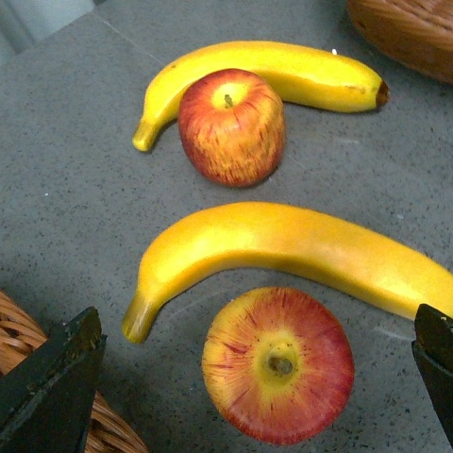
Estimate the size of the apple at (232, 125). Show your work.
Physical size: about 7.5 cm
Opposite edges: (232, 68), (232, 186)
Size in the image = 186 - 68 = 118 px
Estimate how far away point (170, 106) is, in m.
0.298
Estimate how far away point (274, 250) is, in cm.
21.1
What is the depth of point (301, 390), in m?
0.149
